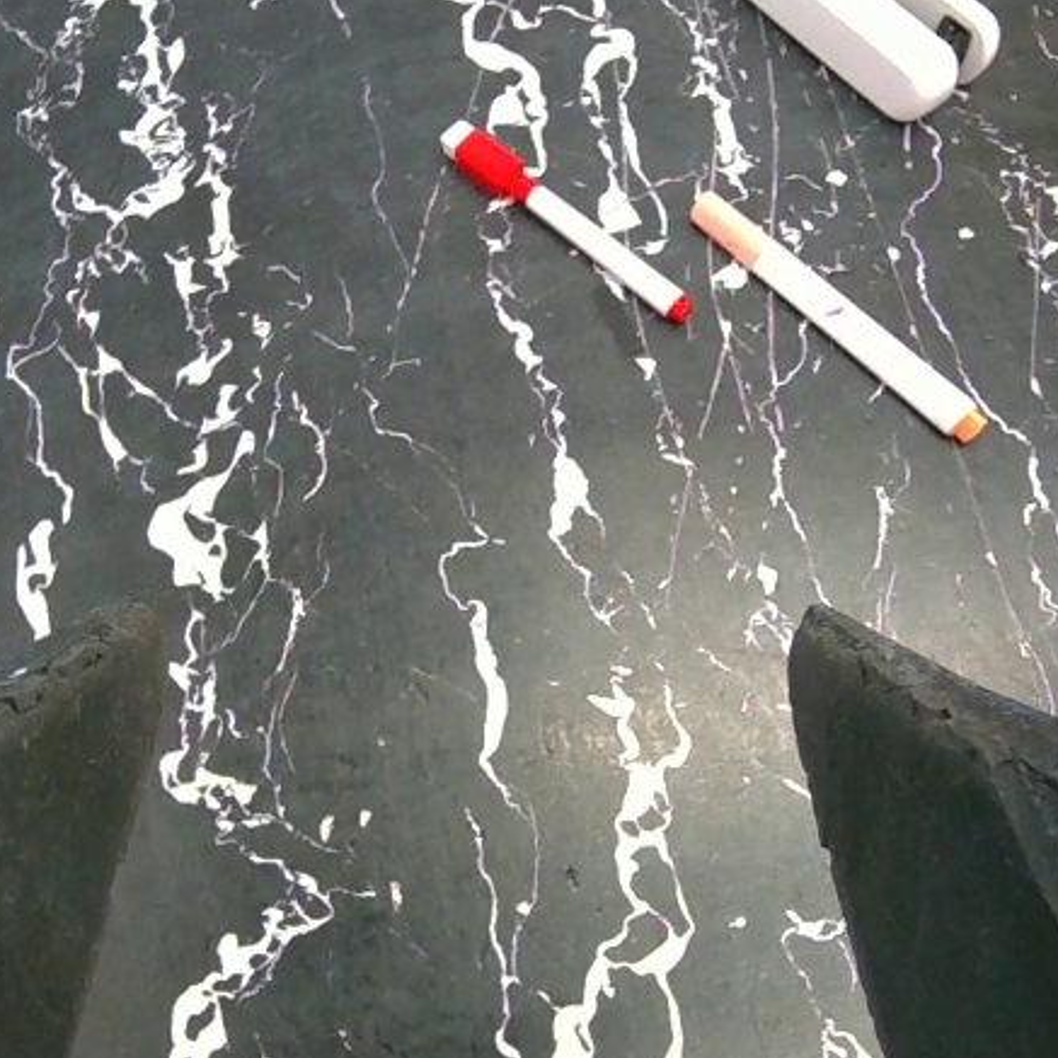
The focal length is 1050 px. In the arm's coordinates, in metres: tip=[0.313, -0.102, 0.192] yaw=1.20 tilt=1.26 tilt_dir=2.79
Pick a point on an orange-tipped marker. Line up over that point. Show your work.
Orange-tipped marker: pixel (947, 407)
Spot straight below the gripper: (518, 783)
Gap right in the picture ≈ 0.138 m
Gap up in the picture ≈ 0.113 m
Picture right, in the arm's axes = (cos(yaw), sin(yaw)) = (cos(1.20), sin(1.20)) = (0.362, 0.932)
Picture up, in the arm's axes = (-sin(yaw), cos(yaw)) = (-0.932, 0.362)
Move = gap right × picture right + gap up × picture up = 0.138 × (0.362, 0.932) + 0.113 × (-0.932, 0.362) = (-0.055, 0.170) m
Target = tip + move = (0.313, -0.102) + (-0.055, 0.170) = (0.258, 0.068) m
Length of the move = √((-0.055)² + 0.170²) = 0.179 m
Already lined up (within 0.02 m)? 0.179 ≥ 0.02, so no
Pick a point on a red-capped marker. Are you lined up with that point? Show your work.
Red-capped marker: pixel (483, 156)
Spot straight below the gripper: (518, 783)
Gap right in the picture ≈ -0.010 m
Gap up in the picture ≈ 0.217 m
Picture right, in the arm's axes = (cos(yaw), sin(yaw)) = (cos(1.20), sin(1.20)) = (0.362, 0.932)
Picture up, in the arm's axes = (-sin(yaw), cos(yaw)) = (-0.932, 0.362)
Move = gap right × picture right + gap up × picture up = -0.010 × (0.362, 0.932) + 0.217 × (-0.932, 0.362) = (-0.206, 0.069) m
Target = tip + move = (0.313, -0.102) + (-0.206, 0.069) = (0.107, -0.033) m
Length of the move = √((-0.206)² + 0.069²) = 0.217 m
Lined up (within 0.02 m)? 0.217 ≥ 0.02, so no
